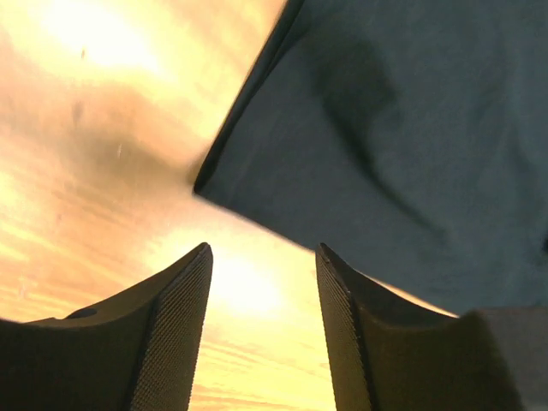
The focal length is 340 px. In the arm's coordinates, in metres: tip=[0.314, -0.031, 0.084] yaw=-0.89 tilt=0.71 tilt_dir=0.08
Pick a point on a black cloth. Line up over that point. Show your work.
Black cloth: at (383, 137)
Where the gripper would land: (217, 209)
Gap right in the picture: about 0.125 m
Gap up in the picture: about 0.039 m
Picture right, in the arm's axes = (cos(yaw), sin(yaw)) = (cos(-0.89), sin(-0.89)) = (0.629, -0.777)
Picture up, in the arm's axes = (-sin(yaw), cos(yaw)) = (0.777, 0.629)
Move = gap right * picture right + gap up * picture up = 0.125 * (0.629, -0.777) + 0.039 * (0.777, 0.629) = (0.109, -0.073) m
Goal = tip + move = (0.314, -0.031) + (0.109, -0.073) = (0.423, -0.104) m
Length of the move = sqrt(0.109^2 + (-0.073)^2) = 0.131 m
Already lined up (within 0.02 m)? 0.131 >= 0.02, so no
